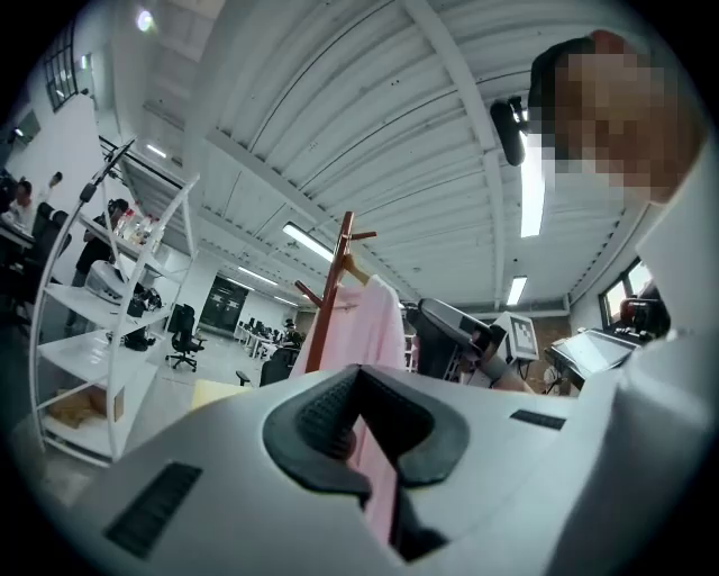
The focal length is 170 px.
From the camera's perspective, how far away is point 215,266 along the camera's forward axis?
405.4 centimetres

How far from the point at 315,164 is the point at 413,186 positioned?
1.00 meters

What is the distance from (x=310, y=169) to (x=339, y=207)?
1.924 feet

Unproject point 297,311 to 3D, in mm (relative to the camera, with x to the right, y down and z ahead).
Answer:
(-1762, 697, 4688)

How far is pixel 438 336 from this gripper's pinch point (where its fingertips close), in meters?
0.14

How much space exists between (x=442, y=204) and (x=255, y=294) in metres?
4.70

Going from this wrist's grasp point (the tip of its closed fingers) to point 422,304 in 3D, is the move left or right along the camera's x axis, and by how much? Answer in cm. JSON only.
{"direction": "right", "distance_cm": 7.9}

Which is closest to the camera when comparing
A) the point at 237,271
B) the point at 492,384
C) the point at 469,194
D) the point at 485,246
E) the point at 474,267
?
the point at 492,384

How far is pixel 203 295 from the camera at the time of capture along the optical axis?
3883mm

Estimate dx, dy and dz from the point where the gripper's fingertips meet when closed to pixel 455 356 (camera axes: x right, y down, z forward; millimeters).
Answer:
(118, 36, 83)

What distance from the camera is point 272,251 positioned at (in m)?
3.18

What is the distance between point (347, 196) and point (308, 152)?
2.067 feet

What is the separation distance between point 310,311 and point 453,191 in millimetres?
4119

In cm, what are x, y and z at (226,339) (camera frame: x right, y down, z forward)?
(-382.5, 151.9, 407.5)

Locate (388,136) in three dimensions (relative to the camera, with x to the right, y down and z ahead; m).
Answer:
(0.237, -1.202, 1.085)

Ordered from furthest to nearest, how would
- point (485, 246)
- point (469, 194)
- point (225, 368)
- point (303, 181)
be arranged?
point (225, 368) → point (485, 246) → point (303, 181) → point (469, 194)

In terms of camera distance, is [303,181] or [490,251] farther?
[490,251]

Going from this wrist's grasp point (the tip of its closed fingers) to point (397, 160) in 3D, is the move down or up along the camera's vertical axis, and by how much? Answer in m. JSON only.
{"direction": "up", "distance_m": 1.170}

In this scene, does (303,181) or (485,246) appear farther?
(485,246)

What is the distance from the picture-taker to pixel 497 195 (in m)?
1.10

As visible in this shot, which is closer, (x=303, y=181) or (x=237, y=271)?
(x=303, y=181)

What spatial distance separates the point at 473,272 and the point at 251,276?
5020 mm

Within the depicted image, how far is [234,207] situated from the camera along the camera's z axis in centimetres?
222.5

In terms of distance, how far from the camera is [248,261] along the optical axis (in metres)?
3.97

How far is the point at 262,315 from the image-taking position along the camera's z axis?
4375 millimetres

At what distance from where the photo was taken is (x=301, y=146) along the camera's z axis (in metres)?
1.27

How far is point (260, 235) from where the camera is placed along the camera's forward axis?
2900 millimetres
